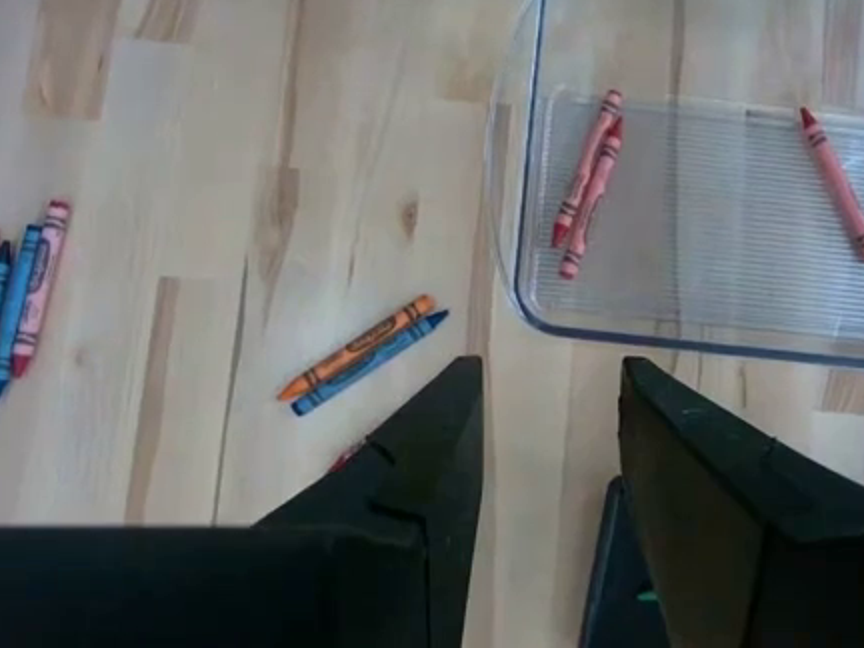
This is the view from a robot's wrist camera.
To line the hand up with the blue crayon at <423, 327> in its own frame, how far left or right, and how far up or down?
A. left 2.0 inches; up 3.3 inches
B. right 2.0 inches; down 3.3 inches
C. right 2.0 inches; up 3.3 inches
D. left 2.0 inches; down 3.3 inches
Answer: D.
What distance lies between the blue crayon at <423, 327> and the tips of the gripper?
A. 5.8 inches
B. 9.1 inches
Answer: B.
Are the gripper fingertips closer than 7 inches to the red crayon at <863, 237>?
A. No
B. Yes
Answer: A.
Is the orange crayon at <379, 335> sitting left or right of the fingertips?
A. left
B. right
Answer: A.
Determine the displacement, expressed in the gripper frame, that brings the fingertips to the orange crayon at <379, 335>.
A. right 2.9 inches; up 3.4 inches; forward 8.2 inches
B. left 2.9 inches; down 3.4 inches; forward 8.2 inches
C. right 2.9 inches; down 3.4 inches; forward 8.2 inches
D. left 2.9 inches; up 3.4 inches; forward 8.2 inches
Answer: B.
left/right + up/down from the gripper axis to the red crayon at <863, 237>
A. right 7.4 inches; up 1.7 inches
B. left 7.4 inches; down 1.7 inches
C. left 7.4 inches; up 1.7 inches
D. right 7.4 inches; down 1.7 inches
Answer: D.
